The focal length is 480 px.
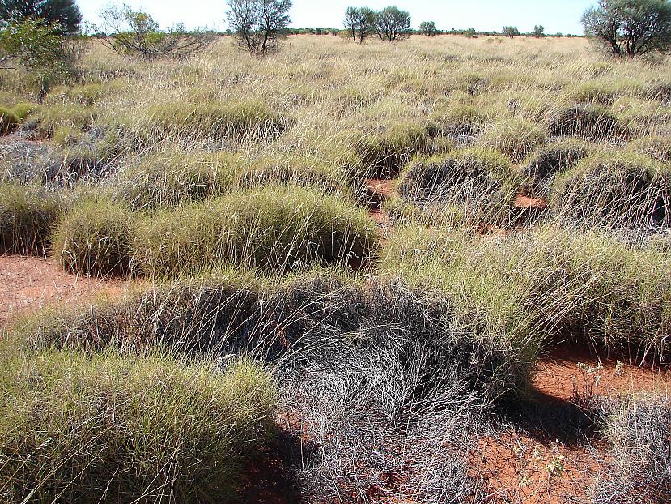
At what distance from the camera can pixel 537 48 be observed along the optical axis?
74.5ft

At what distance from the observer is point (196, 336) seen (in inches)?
112

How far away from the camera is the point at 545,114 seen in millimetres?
7499

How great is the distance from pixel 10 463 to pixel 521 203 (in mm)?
5385

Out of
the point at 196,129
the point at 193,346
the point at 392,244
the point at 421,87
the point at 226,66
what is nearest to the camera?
the point at 193,346

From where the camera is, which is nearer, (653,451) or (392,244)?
(653,451)

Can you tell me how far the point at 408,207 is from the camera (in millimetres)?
4723

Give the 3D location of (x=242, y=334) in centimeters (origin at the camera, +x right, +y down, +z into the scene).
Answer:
(-57, 51, 294)

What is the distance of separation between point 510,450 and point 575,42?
130 feet

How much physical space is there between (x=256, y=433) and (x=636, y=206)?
4.83 meters

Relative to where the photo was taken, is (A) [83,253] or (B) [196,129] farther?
(B) [196,129]

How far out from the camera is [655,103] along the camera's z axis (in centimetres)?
812

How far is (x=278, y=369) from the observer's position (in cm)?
268

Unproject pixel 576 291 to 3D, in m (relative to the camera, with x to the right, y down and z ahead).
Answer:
(1.68, 0.27, 3.32)

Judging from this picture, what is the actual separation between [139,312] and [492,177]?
4.28m

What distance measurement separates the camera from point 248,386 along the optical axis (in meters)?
2.23

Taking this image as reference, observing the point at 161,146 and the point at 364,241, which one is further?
the point at 161,146

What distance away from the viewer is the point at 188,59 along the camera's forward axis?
13.1 m

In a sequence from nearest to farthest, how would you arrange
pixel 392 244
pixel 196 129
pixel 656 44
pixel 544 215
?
1. pixel 392 244
2. pixel 544 215
3. pixel 196 129
4. pixel 656 44

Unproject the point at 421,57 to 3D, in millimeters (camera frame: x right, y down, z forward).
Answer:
(2651, -5992, 14737)

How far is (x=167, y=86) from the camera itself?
343 inches

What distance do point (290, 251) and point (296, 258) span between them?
233mm

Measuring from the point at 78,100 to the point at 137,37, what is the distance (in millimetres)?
8316
